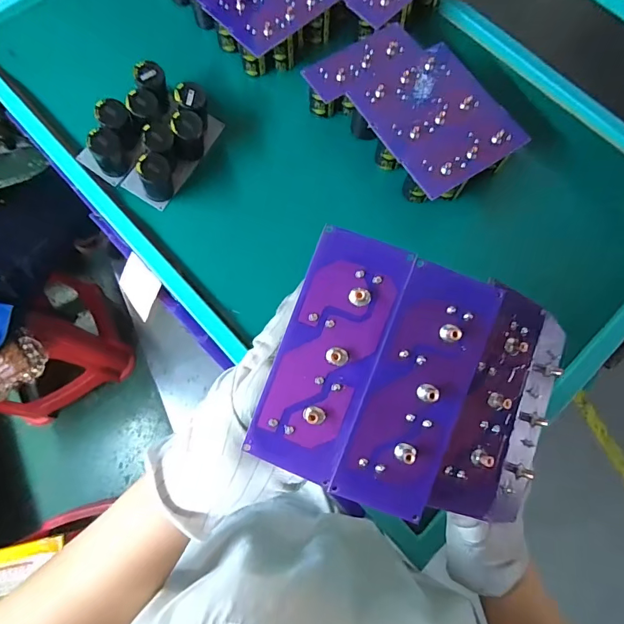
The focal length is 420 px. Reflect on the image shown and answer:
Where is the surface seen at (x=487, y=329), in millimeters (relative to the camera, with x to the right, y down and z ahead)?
(98, 10, 233)

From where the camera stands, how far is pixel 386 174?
53.5 cm

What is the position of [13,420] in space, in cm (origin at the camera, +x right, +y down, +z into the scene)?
(-90.8, 33.2, 127.4)

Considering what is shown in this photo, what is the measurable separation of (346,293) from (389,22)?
0.46 metres

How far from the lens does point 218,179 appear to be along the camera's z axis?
520mm

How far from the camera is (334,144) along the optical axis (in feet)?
1.76

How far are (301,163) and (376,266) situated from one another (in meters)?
0.35

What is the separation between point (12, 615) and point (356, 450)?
249 millimetres

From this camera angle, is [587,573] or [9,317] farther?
[587,573]

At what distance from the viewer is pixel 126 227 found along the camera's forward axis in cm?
46.2

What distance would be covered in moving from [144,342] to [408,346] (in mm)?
1300

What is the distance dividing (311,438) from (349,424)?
0.074ft

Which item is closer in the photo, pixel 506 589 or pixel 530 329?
pixel 530 329

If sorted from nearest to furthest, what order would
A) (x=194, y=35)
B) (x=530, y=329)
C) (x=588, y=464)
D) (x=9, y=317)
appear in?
(x=530, y=329), (x=194, y=35), (x=9, y=317), (x=588, y=464)

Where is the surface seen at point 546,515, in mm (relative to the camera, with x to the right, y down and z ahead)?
(873, 757, 1560)

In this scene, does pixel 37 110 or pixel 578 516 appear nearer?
pixel 37 110

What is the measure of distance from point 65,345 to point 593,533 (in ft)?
5.82

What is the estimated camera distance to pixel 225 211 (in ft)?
1.73

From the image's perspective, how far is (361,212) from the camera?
550mm

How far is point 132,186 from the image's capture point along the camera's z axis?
0.49 metres

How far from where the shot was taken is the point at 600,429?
4.449ft

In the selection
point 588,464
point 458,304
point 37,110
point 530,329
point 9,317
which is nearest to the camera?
point 458,304

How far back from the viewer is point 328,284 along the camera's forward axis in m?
0.23
